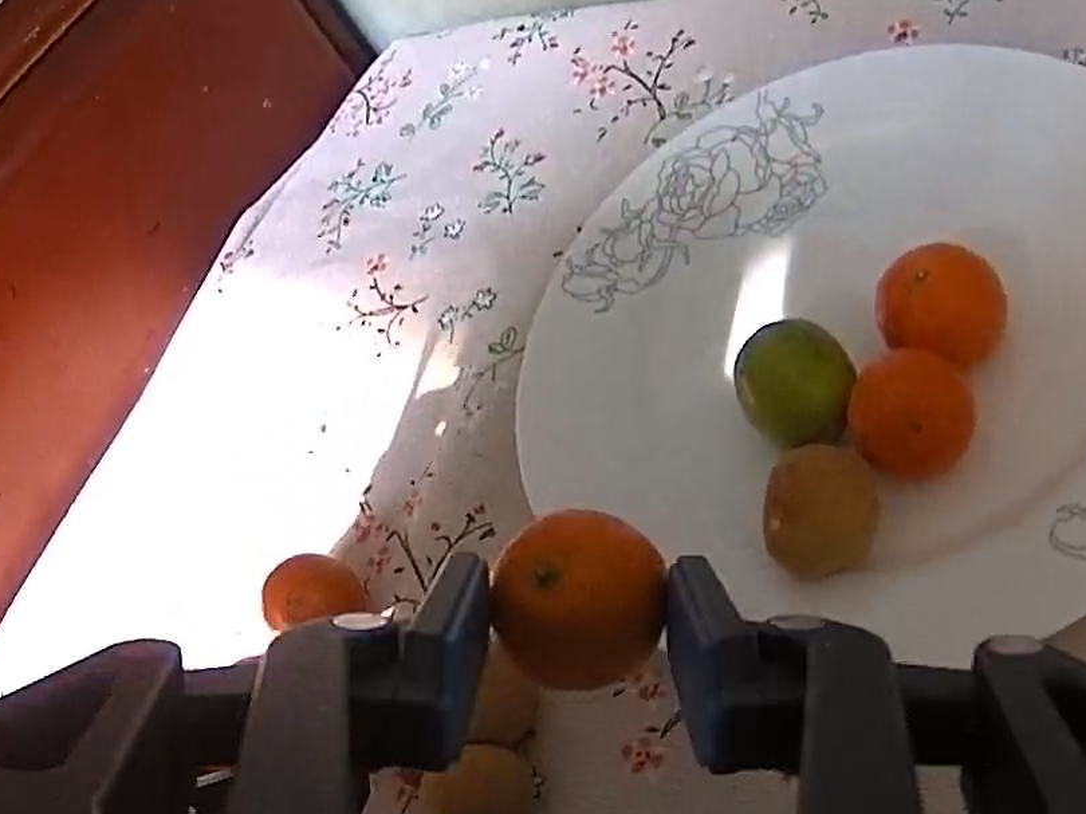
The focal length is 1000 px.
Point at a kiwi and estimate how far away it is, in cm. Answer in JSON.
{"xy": [819, 511], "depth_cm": 21.1}
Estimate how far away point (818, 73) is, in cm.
31.6
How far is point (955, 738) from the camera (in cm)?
8.4
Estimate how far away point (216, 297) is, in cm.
43.8
